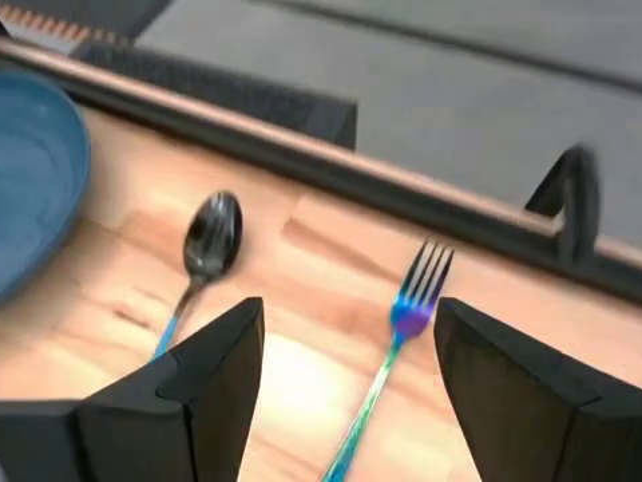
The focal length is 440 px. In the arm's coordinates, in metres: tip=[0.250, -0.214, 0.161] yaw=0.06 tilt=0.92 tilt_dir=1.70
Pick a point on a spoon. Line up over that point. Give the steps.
Spoon: pixel (203, 248)
Where the gripper would land: (353, 429)
Error right in the image ≈ -0.096 m
Error up in the image ≈ 0.115 m
Image right, in the arm's axes = (cos(yaw), sin(yaw)) = (cos(0.06), sin(0.06)) = (0.998, 0.060)
Image up, in the arm's axes = (-sin(yaw), cos(yaw)) = (-0.060, 0.998)
Move = error right * image right + error up * image up = -0.096 * (0.998, 0.060) + 0.115 * (-0.060, 0.998) = (-0.103, 0.109) m
Target = tip + move = (0.250, -0.214) + (-0.103, 0.109) = (0.147, -0.105) m
Length of the move = sqrt((-0.103)^2 + 0.109^2) = 0.150 m
Already lined up (within 0.02 m)? 0.150 >= 0.02, so no
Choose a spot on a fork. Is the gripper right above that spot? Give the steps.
Fork: pixel (407, 328)
Where the gripper would land: (353, 429)
Error right in the image ≈ 0.038 m
Error up in the image ≈ 0.060 m
Image right, in the arm's axes = (cos(yaw), sin(yaw)) = (cos(0.06), sin(0.06)) = (0.998, 0.060)
Image up, in the arm's axes = (-sin(yaw), cos(yaw)) = (-0.060, 0.998)
Move = error right * image right + error up * image up = 0.038 * (0.998, 0.060) + 0.060 * (-0.060, 0.998) = (0.034, 0.062) m
Target = tip + move = (0.250, -0.214) + (0.034, 0.062) = (0.284, -0.152) m
Length of the move = sqrt(0.034^2 + 0.062^2) = 0.071 m
Lined up (within 0.02 m)? 0.071 >= 0.02, so no
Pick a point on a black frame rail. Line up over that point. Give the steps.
Black frame rail: pixel (318, 159)
Where the gripper would land: (353, 429)
Error right in the image ≈ -0.016 m
Error up in the image ≈ 0.189 m
Image right, in the arm's axes = (cos(yaw), sin(yaw)) = (cos(0.06), sin(0.06)) = (0.998, 0.060)
Image up, in the arm's axes = (-sin(yaw), cos(yaw)) = (-0.060, 0.998)
Move = error right * image right + error up * image up = -0.016 * (0.998, 0.060) + 0.189 * (-0.060, 0.998) = (-0.027, 0.188) m
Target = tip + move = (0.250, -0.214) + (-0.027, 0.188) = (0.223, -0.026) m
Length of the move = sqrt((-0.027)^2 + 0.188^2) = 0.190 m
Already lined up (within 0.02 m)? 0.190 >= 0.02, so no
